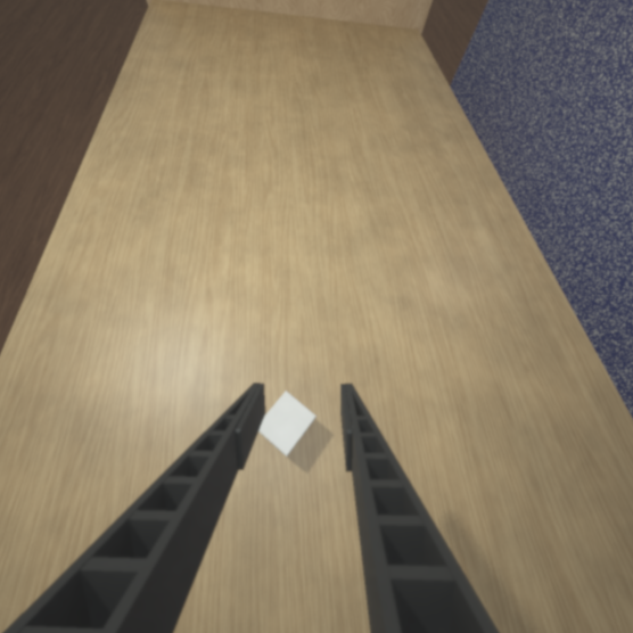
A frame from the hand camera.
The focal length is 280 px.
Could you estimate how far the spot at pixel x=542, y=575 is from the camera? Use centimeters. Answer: Maybe 22.2 cm.
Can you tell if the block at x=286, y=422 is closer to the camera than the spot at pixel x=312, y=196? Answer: Yep
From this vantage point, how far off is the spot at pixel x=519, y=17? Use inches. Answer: Depth: 22.9 in.
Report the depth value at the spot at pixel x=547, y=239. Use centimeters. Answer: The depth is 53.8 cm.
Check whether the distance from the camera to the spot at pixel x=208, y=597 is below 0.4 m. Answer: Yep
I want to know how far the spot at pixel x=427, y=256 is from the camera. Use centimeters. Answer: 35.8 cm or so.
